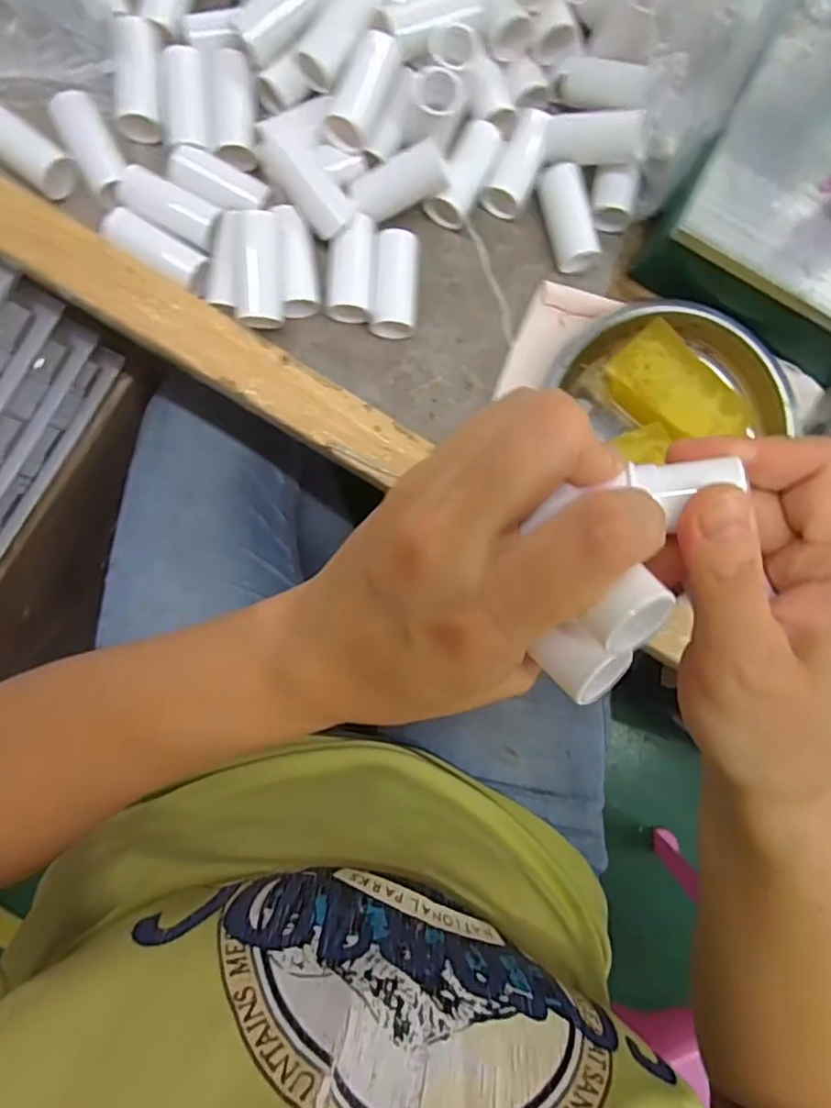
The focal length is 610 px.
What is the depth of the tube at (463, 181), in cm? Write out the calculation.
Endpoints: (493, 124), (439, 226)
True span ≈ 5.7 cm
Span in the image = √((493 − 439)² + (226 − 124)²) = 115 px
Depth = focal length × true span ÷ span in the image = 610 × 5.7 ÷ 115 = 30.2 cm
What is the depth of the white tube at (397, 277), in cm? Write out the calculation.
Endpoints: (399, 229), (391, 339)
True span ≈ 5.4 cm
Span in the image = √((399 − 391)² + (339 − 229)²) = 110 px
Depth = focal length × true span ÷ span in the image = 610 × 5.4 ÷ 110 = 29.9 cm
